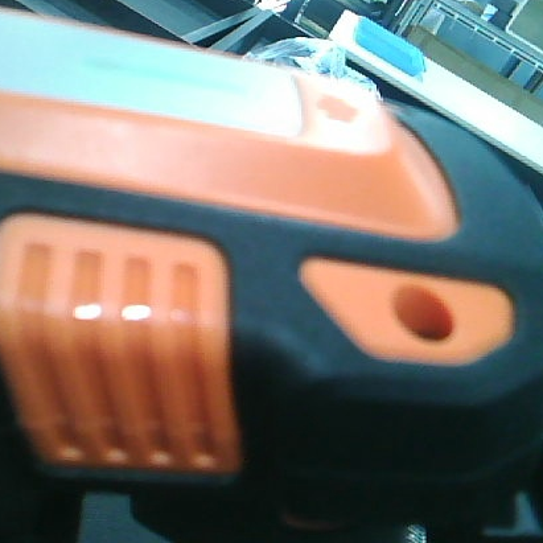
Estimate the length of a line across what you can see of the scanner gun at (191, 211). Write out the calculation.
Real size ≈ 5.5 cm
Edge pixels: (174, 497), (201, 50)
Size in pixels = √((201 - 174)² + (497 - 50)²) = 448 px
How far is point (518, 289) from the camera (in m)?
0.061
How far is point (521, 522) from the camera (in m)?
0.086
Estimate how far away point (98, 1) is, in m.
0.953
